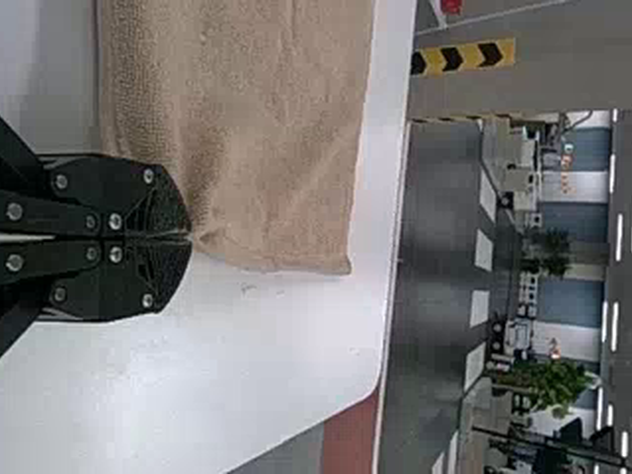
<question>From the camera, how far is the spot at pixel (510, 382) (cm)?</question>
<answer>778.9cm.</answer>
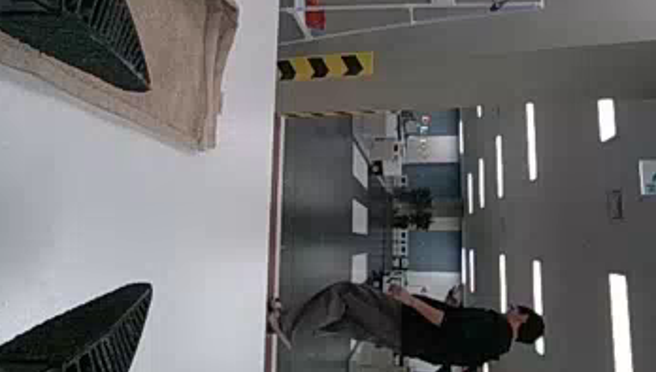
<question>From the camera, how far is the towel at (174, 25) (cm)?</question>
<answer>36.4cm.</answer>
